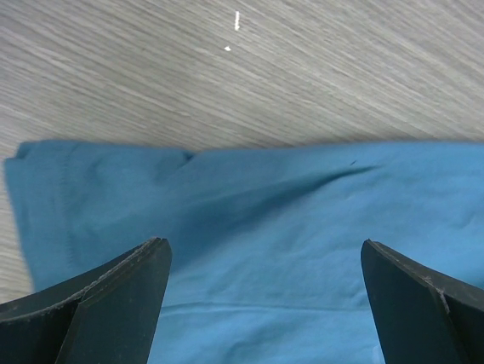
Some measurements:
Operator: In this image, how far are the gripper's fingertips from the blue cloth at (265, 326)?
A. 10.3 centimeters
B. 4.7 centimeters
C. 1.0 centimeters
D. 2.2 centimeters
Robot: A
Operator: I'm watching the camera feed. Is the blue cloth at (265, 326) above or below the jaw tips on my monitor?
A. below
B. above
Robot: A
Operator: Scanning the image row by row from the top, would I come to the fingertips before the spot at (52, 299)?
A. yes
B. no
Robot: A
